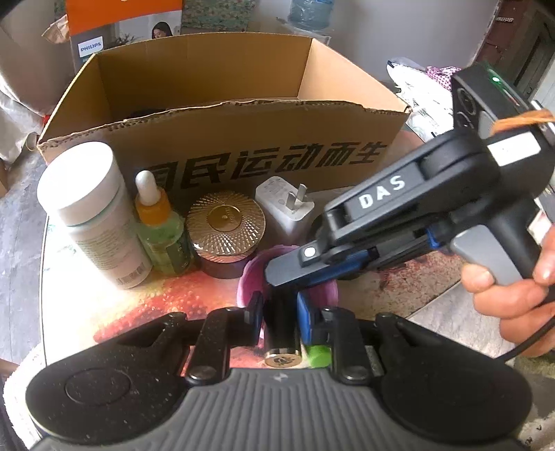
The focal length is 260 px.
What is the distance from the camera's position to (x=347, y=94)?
0.916 feet

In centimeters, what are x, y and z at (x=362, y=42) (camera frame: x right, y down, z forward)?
(63.9, -148.0, 148.2)

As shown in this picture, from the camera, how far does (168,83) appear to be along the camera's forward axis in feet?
0.936

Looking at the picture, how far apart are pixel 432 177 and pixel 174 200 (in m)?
0.183

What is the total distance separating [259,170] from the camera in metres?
0.209

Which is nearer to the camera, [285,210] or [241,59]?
[285,210]

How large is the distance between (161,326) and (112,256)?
3.46 inches

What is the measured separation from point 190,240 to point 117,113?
0.265 metres

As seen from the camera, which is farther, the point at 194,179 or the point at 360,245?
the point at 194,179

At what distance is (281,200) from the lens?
0.635ft

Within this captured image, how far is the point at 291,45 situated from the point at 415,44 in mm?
2178

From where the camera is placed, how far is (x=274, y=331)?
5.12 inches

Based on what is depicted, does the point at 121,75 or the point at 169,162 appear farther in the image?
the point at 121,75

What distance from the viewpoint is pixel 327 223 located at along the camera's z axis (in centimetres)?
11.5

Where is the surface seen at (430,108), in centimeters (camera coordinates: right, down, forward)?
(37.3, -31.7, 49.9)

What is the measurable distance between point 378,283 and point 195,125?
200 mm

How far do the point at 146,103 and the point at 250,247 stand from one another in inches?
11.05

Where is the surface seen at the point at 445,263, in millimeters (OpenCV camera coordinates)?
(193, 30, 254)

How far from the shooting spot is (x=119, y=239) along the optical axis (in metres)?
0.137

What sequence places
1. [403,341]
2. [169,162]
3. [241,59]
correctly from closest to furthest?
[403,341]
[169,162]
[241,59]

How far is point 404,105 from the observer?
8.16 inches

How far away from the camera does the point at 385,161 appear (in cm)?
33.3

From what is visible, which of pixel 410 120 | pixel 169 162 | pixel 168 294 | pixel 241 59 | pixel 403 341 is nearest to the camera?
pixel 403 341
